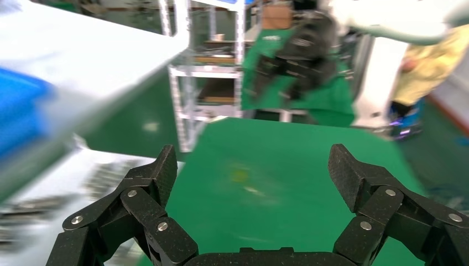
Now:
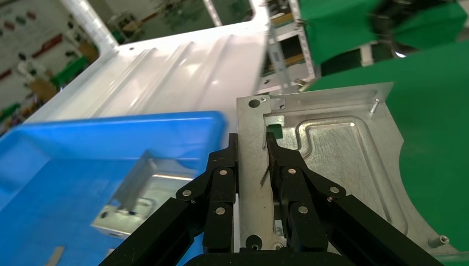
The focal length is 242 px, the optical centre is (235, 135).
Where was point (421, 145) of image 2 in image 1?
[278, 198]
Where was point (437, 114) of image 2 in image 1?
[300, 177]
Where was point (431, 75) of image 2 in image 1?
[310, 145]
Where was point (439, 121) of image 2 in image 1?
[299, 182]
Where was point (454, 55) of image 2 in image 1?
[330, 136]
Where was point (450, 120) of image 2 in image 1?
[306, 184]
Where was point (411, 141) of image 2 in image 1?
[273, 192]
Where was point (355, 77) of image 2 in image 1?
[257, 127]
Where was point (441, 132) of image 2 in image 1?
[296, 191]
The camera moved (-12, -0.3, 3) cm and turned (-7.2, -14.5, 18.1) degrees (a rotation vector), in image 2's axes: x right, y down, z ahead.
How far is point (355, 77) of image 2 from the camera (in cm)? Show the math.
Match in image 1: (257, 127)
Lens distortion: small
Corrected for the turn = (257, 127) rotated by (7.2, 14.5, -18.1) degrees = (312, 78)
Parallax in x = 312 - 355 = -43 px
Pixels from centre = 312 - 235 = 77 px
Depth = (focal length × move right - pixels from centre × move ahead) / parallax = (242 × (-12) - 77 × 3) / (-43) = (-2904 - 231) / (-43) = -3135 / (-43) = 72.9 cm
